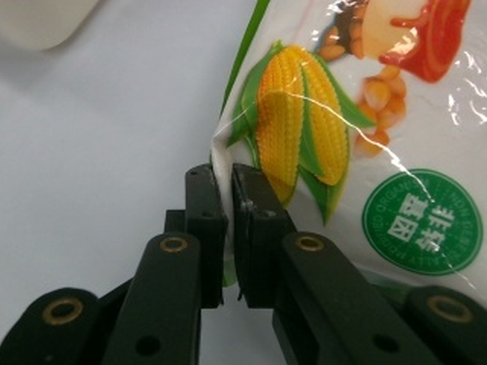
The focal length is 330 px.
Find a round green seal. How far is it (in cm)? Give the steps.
Pixel: (423, 222)
Endpoints: (370, 194), (479, 249)
Size in pixels = √((479 − 370)² + (249 − 194)²) = 122 px
True size ≈ 3.0 cm
Distance = focal length × true size / size in pixels = 330 × 3.0 / 122 = 8.1 cm
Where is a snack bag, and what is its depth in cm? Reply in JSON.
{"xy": [407, 114], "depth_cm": 8.8}
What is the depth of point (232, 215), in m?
0.090
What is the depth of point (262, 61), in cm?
9.4
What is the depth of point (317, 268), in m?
0.063
